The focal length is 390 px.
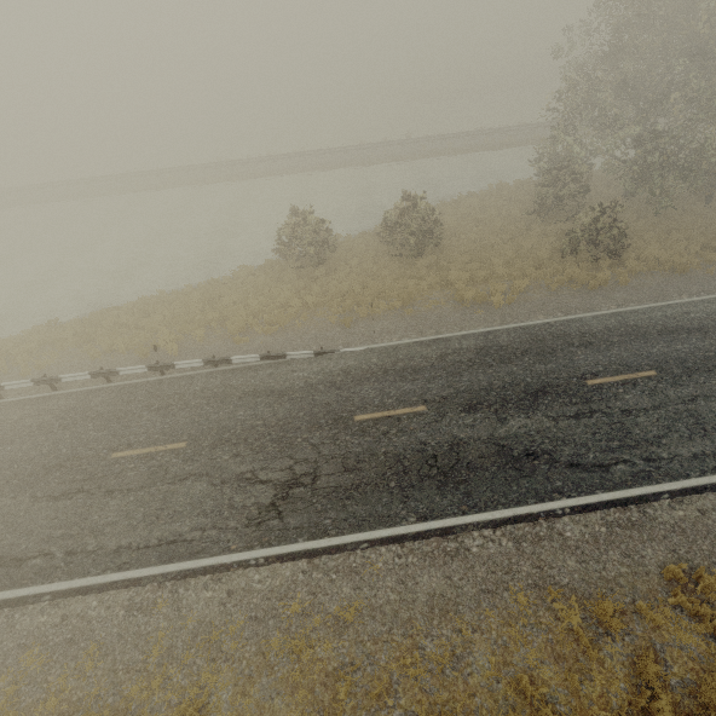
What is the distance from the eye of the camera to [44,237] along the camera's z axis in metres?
31.6

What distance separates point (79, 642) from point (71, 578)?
150 centimetres

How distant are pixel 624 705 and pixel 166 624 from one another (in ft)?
29.4

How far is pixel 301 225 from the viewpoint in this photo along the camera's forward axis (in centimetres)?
1970

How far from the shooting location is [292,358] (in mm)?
14618

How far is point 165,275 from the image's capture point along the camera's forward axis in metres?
23.1

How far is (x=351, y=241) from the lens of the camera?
2240 centimetres

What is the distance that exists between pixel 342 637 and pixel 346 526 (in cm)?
225

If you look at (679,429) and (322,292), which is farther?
(322,292)

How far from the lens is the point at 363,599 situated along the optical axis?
8274 mm

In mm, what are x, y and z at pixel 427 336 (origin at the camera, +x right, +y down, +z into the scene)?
(2707, -808, 14930)

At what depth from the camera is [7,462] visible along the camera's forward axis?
39.6 feet

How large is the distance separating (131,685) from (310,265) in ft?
58.1

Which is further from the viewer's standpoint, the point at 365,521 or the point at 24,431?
the point at 24,431

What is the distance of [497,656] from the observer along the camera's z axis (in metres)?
7.25

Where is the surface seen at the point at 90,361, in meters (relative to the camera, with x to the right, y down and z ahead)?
(-11.08, 0.14, 16.33)

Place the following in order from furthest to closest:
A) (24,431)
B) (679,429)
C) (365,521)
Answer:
(24,431) → (679,429) → (365,521)

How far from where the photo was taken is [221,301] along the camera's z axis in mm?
18905

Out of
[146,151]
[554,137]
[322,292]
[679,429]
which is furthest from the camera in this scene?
[146,151]

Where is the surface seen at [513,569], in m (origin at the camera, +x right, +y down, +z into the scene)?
(3.45, 4.67, 8.39)

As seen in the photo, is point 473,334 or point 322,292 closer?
point 473,334
